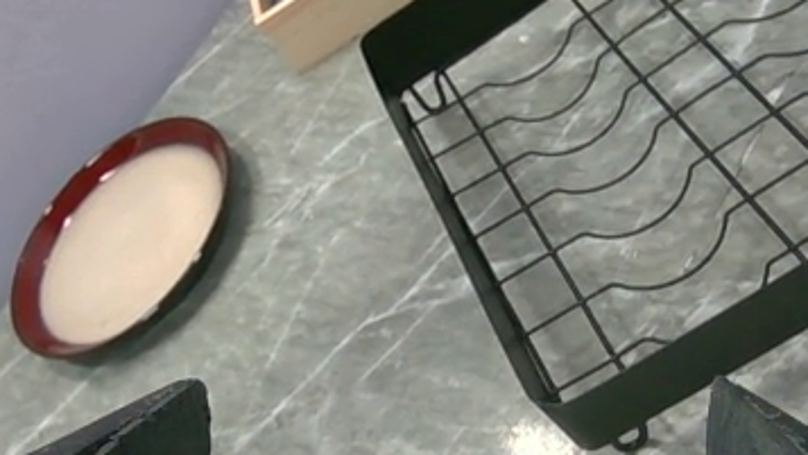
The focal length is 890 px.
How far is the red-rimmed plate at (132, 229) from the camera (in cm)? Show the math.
Actual size ≈ 20.0 cm
Opposite edges: (23, 342), (223, 142)
Size in the image = √((223 − 23)² + (342 − 142)²) = 283 px
Distance = focal length × actual size ÷ size in the image = 890 × 20.0 ÷ 283 = 62.9 cm
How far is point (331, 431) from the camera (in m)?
0.484
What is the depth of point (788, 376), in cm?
38.5
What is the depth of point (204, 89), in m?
0.721
